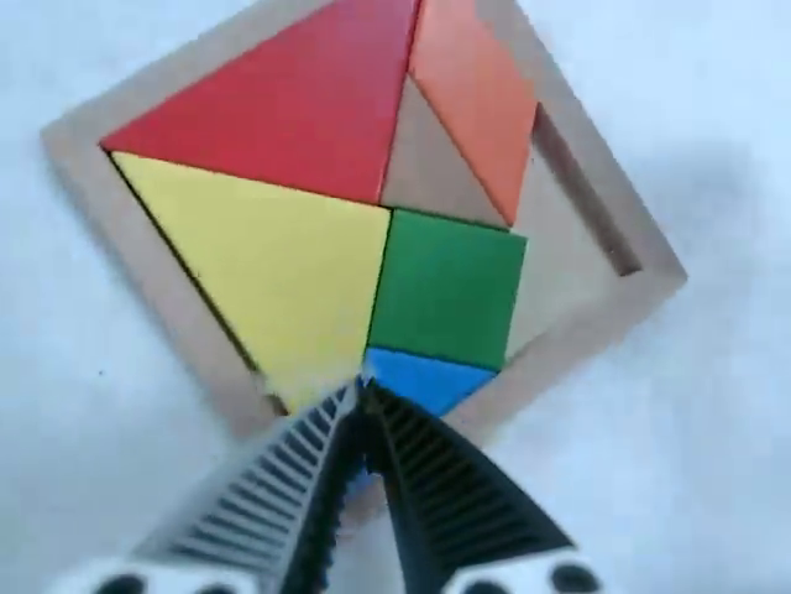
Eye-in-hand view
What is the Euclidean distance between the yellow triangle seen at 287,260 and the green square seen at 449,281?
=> 3.9 centimetres
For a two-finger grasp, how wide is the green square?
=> 3.3 centimetres
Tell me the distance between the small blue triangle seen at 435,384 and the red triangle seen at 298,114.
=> 7.1 centimetres
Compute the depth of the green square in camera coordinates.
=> 13.4 centimetres
